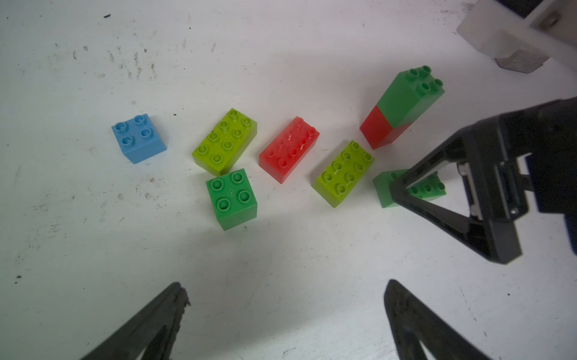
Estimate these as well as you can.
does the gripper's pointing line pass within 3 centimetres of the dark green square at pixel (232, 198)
no

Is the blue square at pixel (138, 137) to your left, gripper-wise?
yes

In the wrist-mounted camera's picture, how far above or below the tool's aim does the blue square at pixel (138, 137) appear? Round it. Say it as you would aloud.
up: three centimetres

